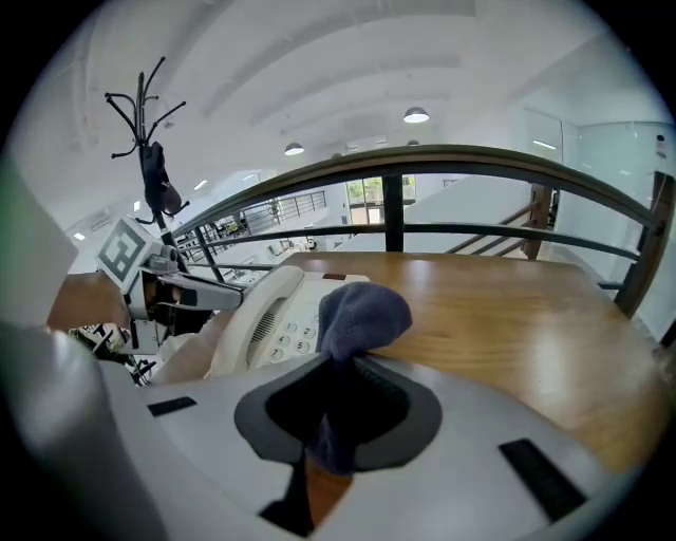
1. For this photo, is the dark blue cloth located at (x=357, y=311) or the dark metal railing located at (x=392, y=201) closer to the camera?
dark blue cloth
2. How far away does the surface at (x=230, y=360) sit from the point where this was shot, in cm?
15.5
3. Can you estimate how far the dark blue cloth located at (x=357, y=311) is from the dark metal railing located at (x=392, y=201), in cm?
45.6
4. Which is the more distant of the surface at (x=398, y=374) and the surface at (x=357, y=336)?
surface at (x=357, y=336)
